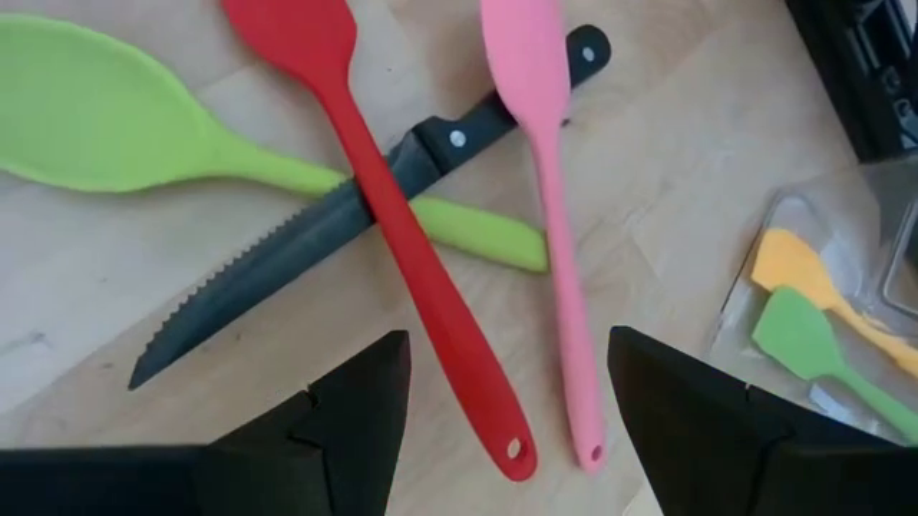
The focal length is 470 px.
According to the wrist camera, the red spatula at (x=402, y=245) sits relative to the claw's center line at one centimetre up.
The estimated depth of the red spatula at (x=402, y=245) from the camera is fifteen centimetres.
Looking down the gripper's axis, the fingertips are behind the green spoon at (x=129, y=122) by four centimetres.
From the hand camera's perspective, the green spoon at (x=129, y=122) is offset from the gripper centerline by five centimetres up.
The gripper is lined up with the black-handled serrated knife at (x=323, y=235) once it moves five centimetres left and one centimetre up.
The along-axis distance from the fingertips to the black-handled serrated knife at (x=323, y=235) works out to four centimetres.
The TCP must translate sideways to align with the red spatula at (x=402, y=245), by three centimetres left.
